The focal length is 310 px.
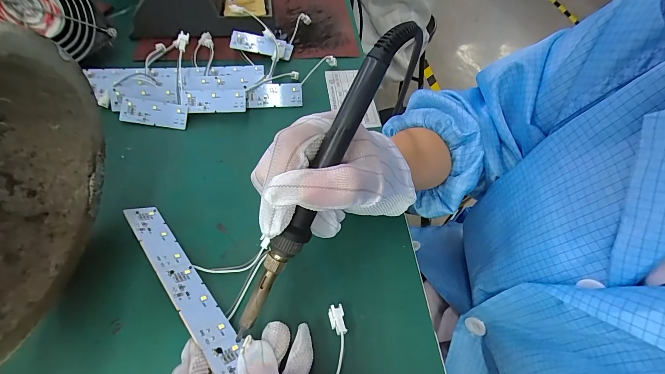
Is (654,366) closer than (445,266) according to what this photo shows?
Yes

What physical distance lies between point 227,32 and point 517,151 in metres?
0.374

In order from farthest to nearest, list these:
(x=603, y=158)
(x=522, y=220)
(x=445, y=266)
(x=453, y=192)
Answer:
(x=445, y=266) → (x=453, y=192) → (x=522, y=220) → (x=603, y=158)

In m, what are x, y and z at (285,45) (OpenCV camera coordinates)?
(-0.059, -0.178, 0.395)

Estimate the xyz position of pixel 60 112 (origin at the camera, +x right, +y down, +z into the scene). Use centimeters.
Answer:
(-17.4, -4.8, 20.1)

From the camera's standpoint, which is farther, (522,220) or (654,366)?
(522,220)

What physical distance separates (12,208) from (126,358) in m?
0.126

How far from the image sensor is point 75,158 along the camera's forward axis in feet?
0.735

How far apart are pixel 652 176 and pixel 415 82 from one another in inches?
52.85

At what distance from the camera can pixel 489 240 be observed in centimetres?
29.7

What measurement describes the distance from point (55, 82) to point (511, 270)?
33.5cm

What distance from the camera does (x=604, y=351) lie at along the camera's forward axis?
19.3 centimetres

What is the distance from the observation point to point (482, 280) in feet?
0.958

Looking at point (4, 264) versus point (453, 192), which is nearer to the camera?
point (4, 264)

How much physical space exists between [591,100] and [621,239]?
0.352 ft

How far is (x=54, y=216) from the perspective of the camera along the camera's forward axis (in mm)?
225

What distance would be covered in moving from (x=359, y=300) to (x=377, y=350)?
0.113 ft

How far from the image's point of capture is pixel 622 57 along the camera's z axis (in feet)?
0.660

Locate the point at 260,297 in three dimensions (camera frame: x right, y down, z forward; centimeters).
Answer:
(-4.3, 6.6, 18.8)

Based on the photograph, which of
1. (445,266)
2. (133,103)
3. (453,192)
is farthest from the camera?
(445,266)

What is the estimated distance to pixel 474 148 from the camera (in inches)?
10.65

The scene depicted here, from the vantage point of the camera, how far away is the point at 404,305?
236 mm

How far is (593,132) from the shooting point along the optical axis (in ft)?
0.658
